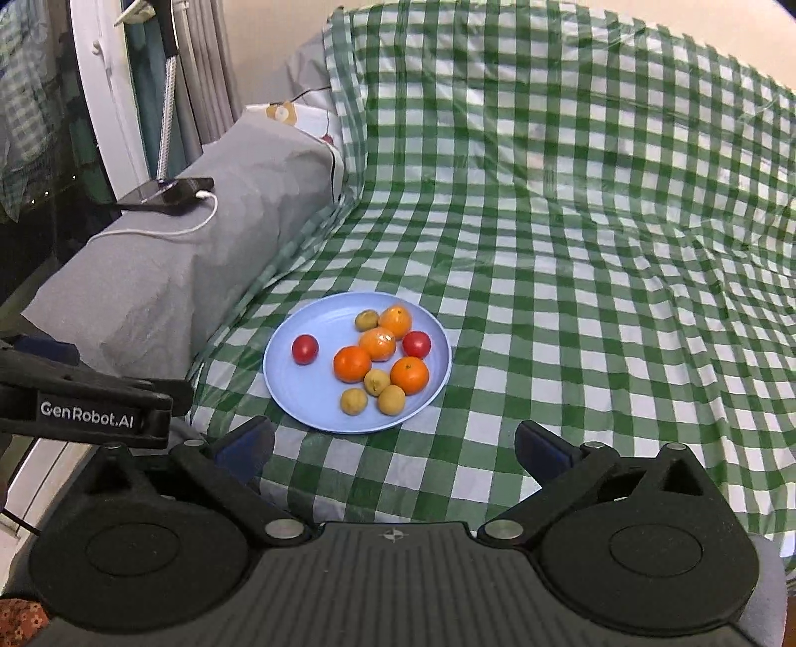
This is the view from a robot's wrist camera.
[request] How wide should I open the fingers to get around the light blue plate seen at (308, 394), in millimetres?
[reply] Looks like 196mm.
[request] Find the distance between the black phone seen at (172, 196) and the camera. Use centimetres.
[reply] That's 37.5cm.
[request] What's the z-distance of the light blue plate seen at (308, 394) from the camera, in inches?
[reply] Close to 14.6in.
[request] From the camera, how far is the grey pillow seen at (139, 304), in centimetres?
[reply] Close to 31.0cm.
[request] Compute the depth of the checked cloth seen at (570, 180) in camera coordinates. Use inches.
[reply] The camera is 24.1in from the checked cloth seen at (570, 180).
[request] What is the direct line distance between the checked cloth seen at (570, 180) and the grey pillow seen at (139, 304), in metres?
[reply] Roughly 0.714m in a straight line.
